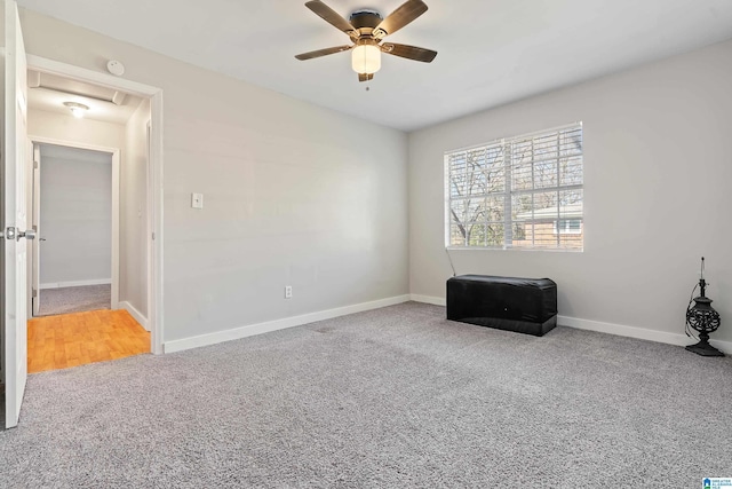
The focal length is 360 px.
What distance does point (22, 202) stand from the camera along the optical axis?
6.90ft

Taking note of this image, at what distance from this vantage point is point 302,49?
2.91 meters

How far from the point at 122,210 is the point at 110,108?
1289 millimetres

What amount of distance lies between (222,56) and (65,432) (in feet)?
9.02

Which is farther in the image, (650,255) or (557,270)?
(557,270)

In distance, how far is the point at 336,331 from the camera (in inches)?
141

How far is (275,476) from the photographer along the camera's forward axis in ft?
4.64

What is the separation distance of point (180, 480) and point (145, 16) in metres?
2.77

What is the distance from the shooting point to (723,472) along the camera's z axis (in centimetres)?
142

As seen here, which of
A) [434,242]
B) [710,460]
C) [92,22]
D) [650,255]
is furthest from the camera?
[434,242]

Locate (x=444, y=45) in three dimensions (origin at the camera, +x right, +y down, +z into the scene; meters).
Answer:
(0.61, -1.54, 2.82)

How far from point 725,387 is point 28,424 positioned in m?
3.88

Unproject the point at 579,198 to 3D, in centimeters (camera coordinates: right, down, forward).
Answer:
(214, -46, 365)

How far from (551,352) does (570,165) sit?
76.0 inches

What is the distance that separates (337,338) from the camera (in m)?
3.35

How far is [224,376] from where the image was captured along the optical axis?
2.46m

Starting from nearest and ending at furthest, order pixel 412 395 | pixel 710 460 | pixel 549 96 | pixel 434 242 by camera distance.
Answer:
1. pixel 710 460
2. pixel 412 395
3. pixel 549 96
4. pixel 434 242

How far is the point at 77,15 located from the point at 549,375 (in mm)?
3982

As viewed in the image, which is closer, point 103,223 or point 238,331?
point 238,331

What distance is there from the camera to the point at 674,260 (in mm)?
3100

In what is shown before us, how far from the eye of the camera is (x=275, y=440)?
167 cm

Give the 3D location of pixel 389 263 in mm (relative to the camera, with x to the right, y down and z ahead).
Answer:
(319, 264, 4957)

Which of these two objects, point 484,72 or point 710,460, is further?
point 484,72
